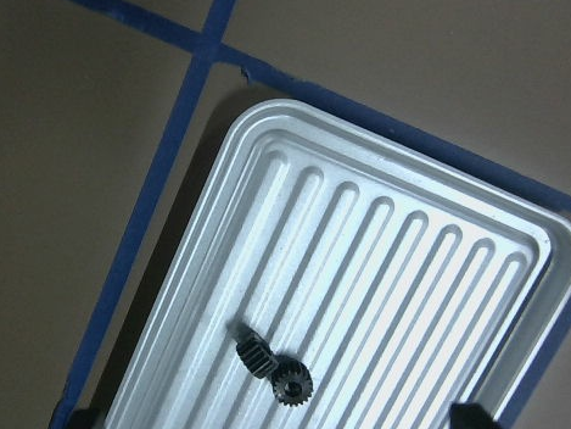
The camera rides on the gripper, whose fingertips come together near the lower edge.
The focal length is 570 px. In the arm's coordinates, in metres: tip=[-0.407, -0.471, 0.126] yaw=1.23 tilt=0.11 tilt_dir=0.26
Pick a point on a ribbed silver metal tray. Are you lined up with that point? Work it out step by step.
Ribbed silver metal tray: pixel (416, 284)
Spot straight below the gripper: (237, 273)
Offset right in the picture ≈ 0.096 m
Offset up in the picture ≈ -0.011 m
Picture right, in the arm's axes = (cos(yaw), sin(yaw)) = (cos(1.23), sin(1.23)) = (0.334, 0.942)
Picture up, in the arm's axes = (-sin(yaw), cos(yaw)) = (-0.942, 0.334)
Move = offset right * picture right + offset up * picture up = 0.096 * (0.334, 0.942) + (-0.011) * (-0.942, 0.334) = (0.042, 0.087) m
New position = tip + move = (-0.407, -0.471) + (0.042, 0.087) = (-0.365, -0.384) m
Distance to move = sqrt(0.042^2 + 0.087^2) = 0.097 m
Lined up (within 0.02 m)? 0.097 >= 0.02, so no
